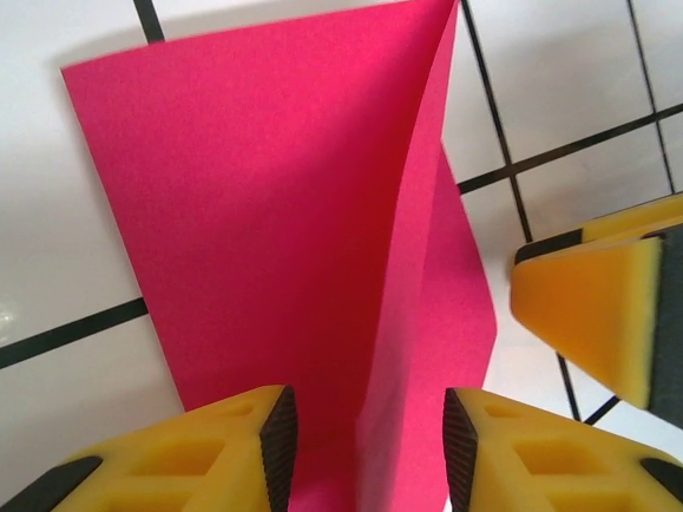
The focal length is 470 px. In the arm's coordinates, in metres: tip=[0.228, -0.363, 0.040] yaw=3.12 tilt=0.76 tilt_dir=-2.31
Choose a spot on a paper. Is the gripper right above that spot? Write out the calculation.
Paper: at (269, 159)
Going straight down, the gripper lands at: (312, 382)
Offset right in the picture ≈ -0.012 m
Offset up in the picture ≈ 0.055 m
Picture right, in the arm's axes = (cos(yaw), sin(yaw)) = (cos(3.12), sin(3.12)) = (-1.000, 0.022)
Picture up, in the arm's axes = (-sin(yaw), cos(yaw)) = (-0.022, -1.000)
Move = offset right * picture right + offset up * picture up = -0.012 * (-1.000, 0.022) + 0.055 * (-0.022, -1.000) = (0.011, -0.055) m
New position = tip + move = (0.228, -0.363) + (0.011, -0.055) = (0.239, -0.418) m
Length of the move = sqrt(0.011^2 + (-0.055)^2) = 0.056 m
Lined up (within 0.02 m)? 0.056 >= 0.02, so no
